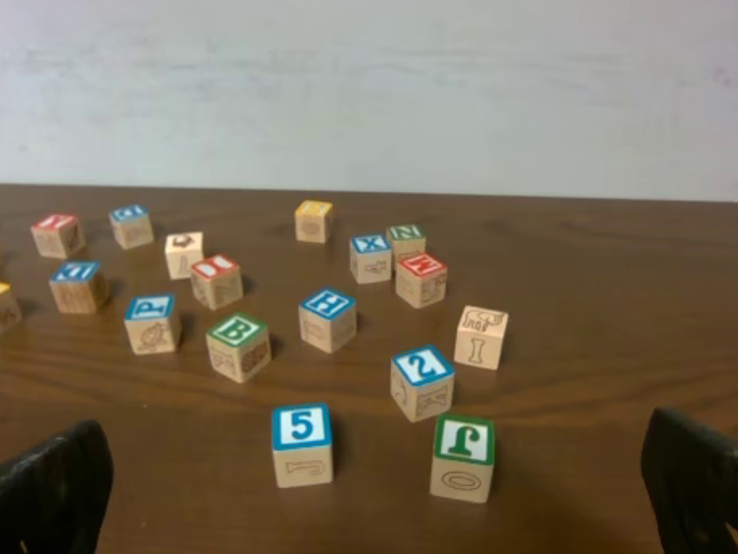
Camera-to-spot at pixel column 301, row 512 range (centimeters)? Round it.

Approximately 27 centimeters.

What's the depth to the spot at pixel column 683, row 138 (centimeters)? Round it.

Approximately 56 centimeters.

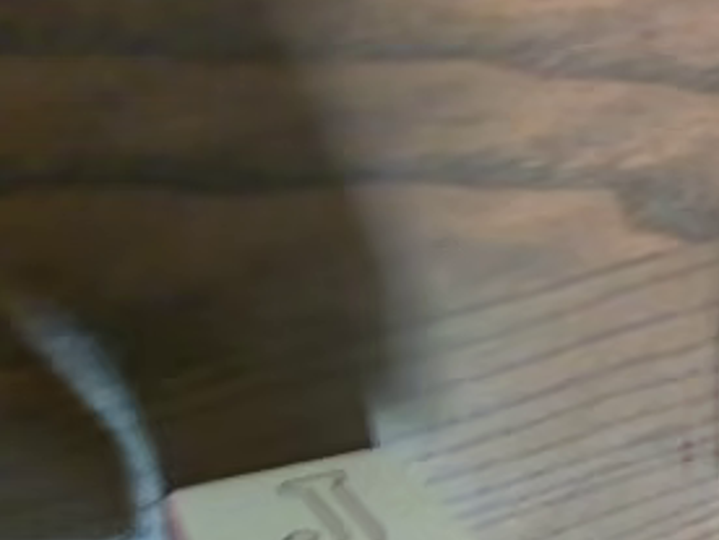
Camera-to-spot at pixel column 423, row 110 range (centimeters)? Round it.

Approximately 11 centimeters.

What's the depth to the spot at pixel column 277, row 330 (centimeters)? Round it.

Approximately 11 centimeters.

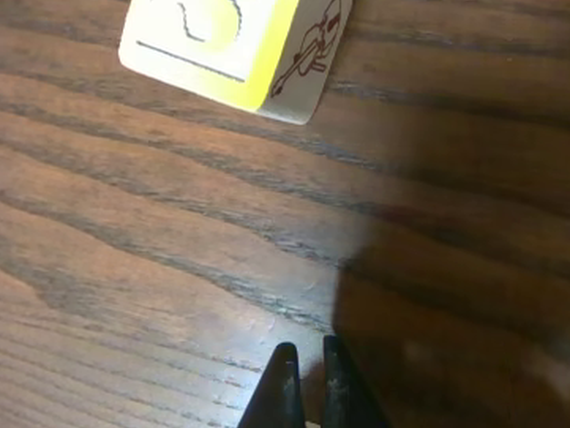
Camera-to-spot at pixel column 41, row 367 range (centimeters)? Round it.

Approximately 14 centimeters.

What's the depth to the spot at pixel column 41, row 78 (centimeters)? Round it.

Approximately 13 centimeters.

